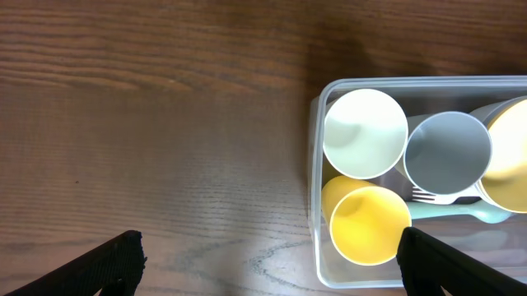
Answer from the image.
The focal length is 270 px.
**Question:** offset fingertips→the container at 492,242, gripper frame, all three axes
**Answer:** Right by 30 centimetres; down by 19 centimetres; forward by 19 centimetres.

